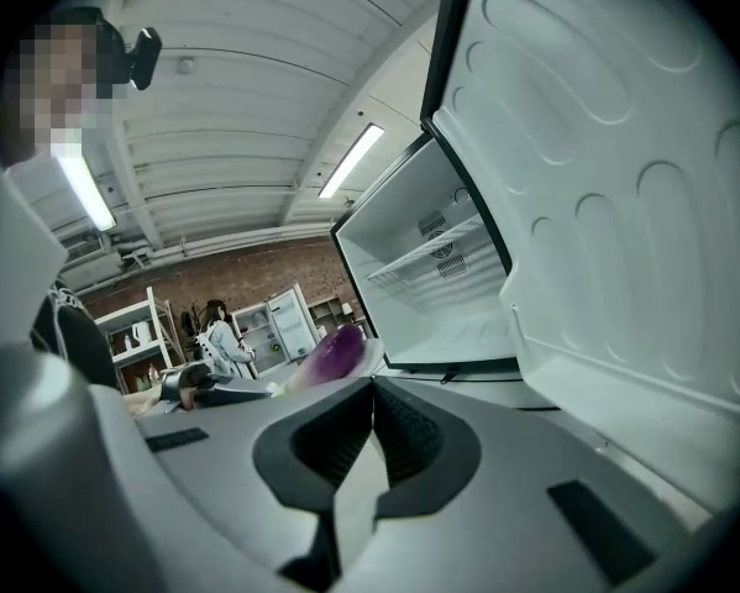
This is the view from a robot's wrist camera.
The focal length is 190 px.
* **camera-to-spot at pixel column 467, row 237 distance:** 46.5 centimeters
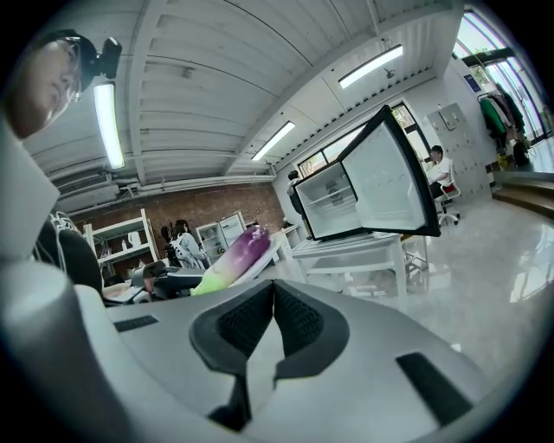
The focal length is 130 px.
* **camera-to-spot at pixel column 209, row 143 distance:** 217.0 centimeters
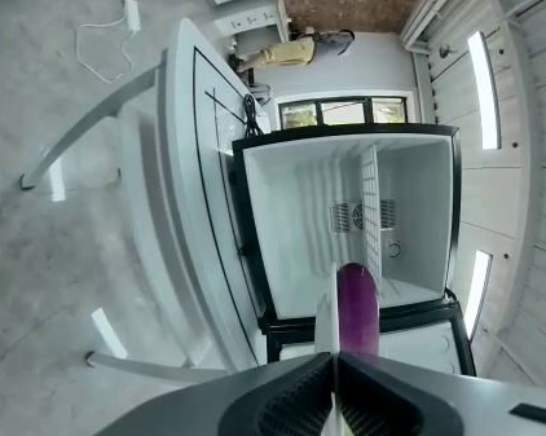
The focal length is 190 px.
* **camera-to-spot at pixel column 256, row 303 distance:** 45.1 centimeters
